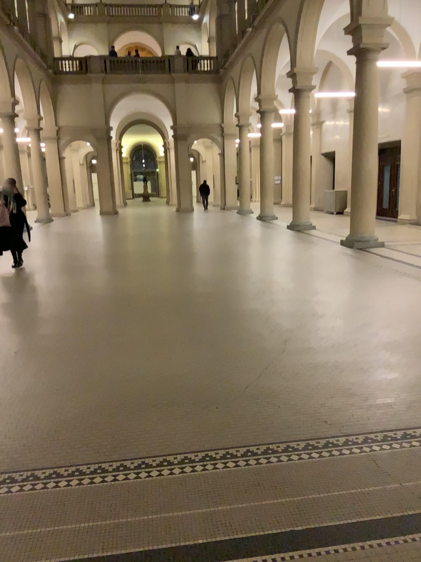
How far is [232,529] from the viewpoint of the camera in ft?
7.02

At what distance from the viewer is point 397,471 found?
2494mm

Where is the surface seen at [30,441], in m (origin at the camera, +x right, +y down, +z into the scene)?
(-1.12, 1.04, 2.91)

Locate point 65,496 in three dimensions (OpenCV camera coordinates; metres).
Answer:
(-0.74, 1.14, 2.40)

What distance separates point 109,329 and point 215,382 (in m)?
1.70

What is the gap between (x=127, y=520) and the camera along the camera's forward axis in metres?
2.22

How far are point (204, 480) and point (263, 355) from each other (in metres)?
1.83

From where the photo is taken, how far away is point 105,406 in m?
3.35

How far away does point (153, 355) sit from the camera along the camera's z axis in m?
4.27

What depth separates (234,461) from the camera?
266 centimetres

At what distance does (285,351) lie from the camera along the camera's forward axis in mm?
4285

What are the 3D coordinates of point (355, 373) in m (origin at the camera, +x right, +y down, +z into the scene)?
(1.17, 0.79, 3.75)

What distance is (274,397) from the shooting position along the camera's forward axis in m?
3.42

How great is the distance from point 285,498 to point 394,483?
0.59 metres

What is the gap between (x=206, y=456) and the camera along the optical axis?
2.71 meters

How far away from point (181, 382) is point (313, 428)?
1173 mm

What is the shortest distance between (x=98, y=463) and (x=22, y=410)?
3.15 ft
